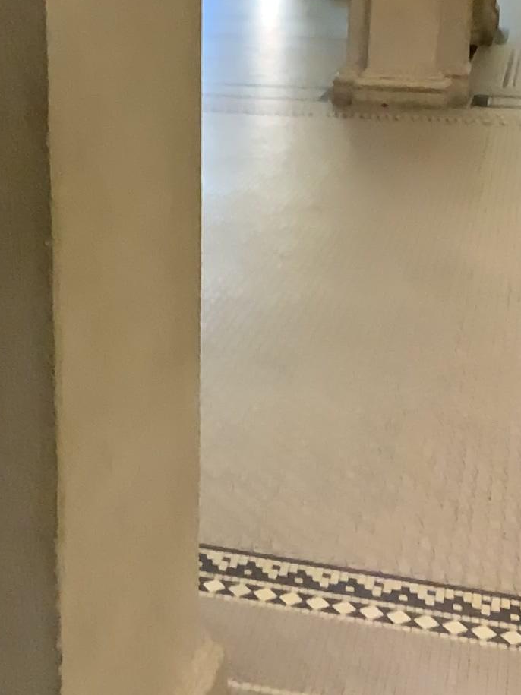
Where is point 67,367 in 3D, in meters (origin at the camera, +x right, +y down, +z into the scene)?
(-0.24, 0.02, 1.53)

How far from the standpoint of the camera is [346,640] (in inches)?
109

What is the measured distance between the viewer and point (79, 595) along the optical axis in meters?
1.66

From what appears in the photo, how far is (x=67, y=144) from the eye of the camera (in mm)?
1442

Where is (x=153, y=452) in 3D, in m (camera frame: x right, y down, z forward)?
(-0.17, 0.16, 1.93)

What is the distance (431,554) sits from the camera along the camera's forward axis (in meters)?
3.11

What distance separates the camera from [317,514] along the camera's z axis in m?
3.27

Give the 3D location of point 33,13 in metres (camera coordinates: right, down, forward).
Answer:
(-0.25, -0.37, 1.30)

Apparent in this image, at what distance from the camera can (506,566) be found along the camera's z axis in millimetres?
3072

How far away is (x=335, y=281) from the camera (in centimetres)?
499

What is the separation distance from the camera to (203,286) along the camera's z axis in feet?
15.9

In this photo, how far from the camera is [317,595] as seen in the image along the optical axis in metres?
2.92
